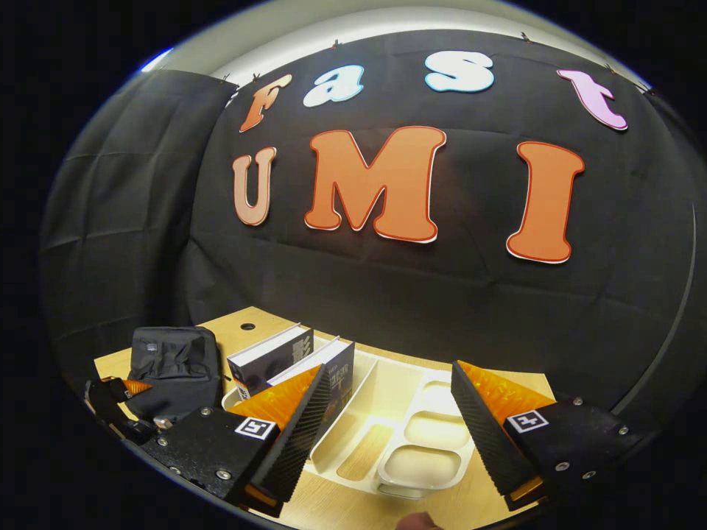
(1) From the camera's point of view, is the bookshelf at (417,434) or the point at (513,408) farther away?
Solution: the bookshelf at (417,434)
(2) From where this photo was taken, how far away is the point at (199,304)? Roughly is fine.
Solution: 96 cm
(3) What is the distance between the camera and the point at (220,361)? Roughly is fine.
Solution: 49 cm
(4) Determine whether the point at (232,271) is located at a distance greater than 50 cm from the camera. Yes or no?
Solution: yes
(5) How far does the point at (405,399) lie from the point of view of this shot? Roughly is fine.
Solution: 32 cm
